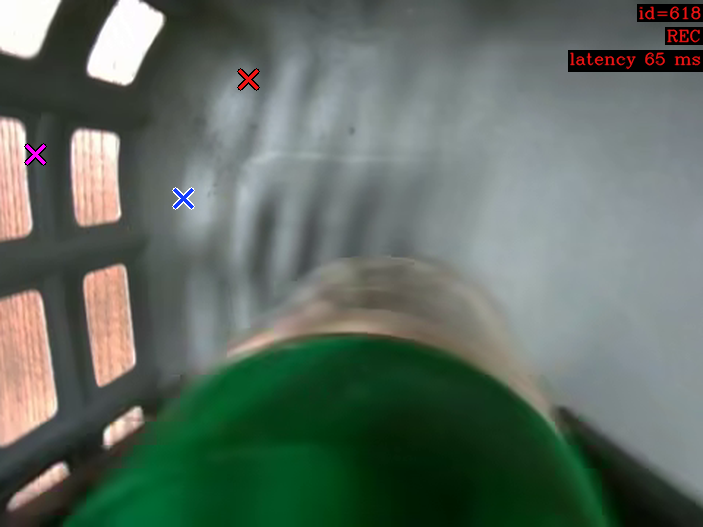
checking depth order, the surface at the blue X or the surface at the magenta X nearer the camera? the surface at the magenta X
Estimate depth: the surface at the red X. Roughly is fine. 12 centimeters
